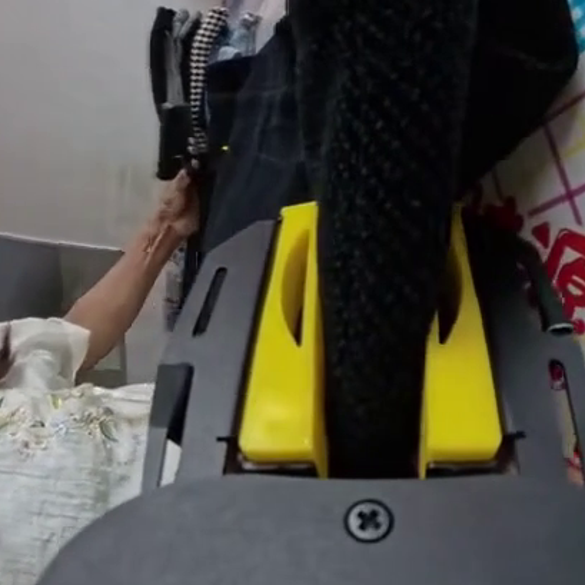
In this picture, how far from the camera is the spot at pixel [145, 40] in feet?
7.2 feet
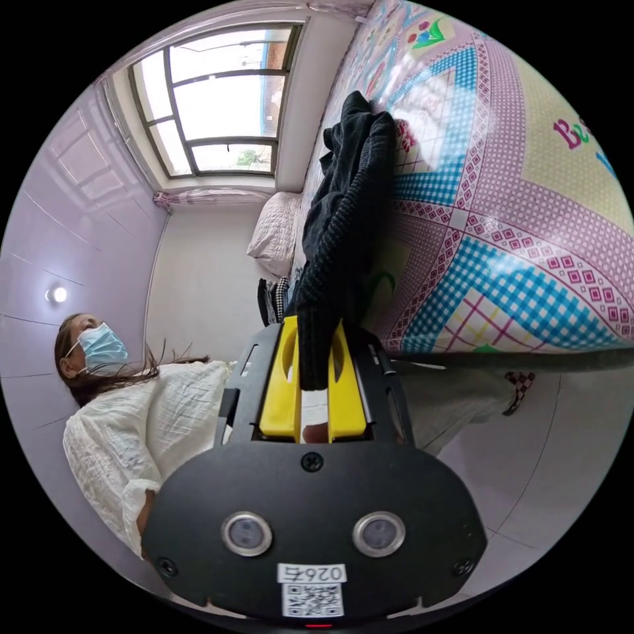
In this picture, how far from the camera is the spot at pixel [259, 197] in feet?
7.7 feet
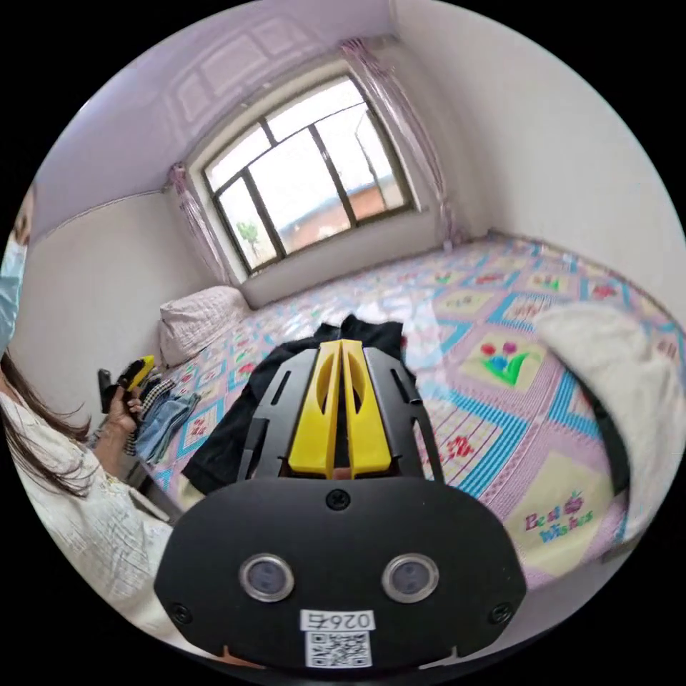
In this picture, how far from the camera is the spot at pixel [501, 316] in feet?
2.0 feet
